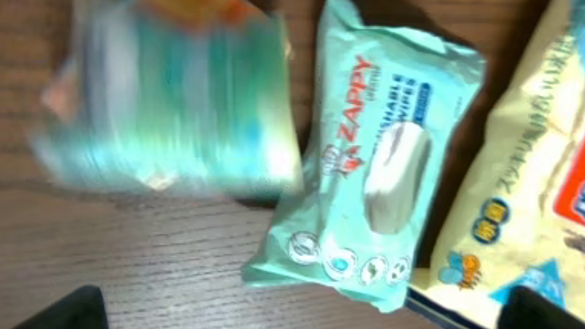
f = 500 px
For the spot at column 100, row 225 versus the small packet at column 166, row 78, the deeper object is the spot at column 100, row 225.
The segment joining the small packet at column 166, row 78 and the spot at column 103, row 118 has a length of 2.1 centimetres.
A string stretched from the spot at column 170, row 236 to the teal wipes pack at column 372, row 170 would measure 9.3 centimetres.
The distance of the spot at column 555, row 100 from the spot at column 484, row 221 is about 5.7 centimetres.
